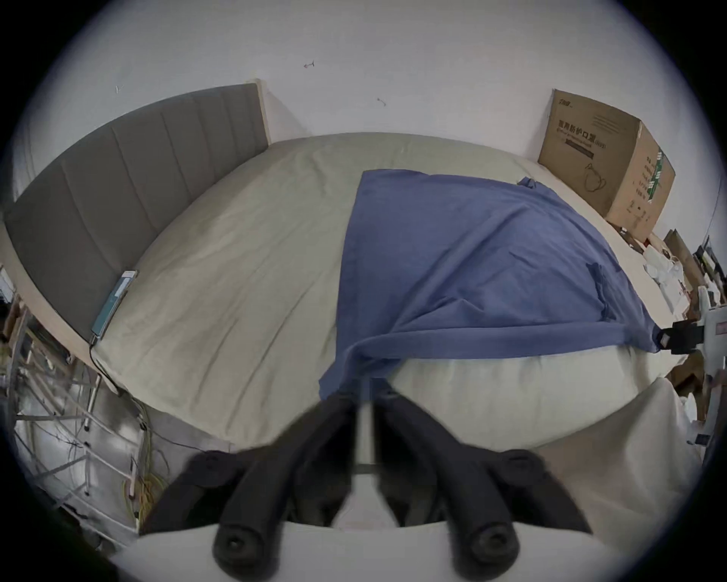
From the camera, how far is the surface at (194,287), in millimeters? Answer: 250
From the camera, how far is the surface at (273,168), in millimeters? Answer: 541
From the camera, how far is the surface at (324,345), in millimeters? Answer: 197
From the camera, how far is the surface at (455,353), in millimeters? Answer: 166
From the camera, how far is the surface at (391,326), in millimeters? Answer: 205
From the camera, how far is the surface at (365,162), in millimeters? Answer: 521
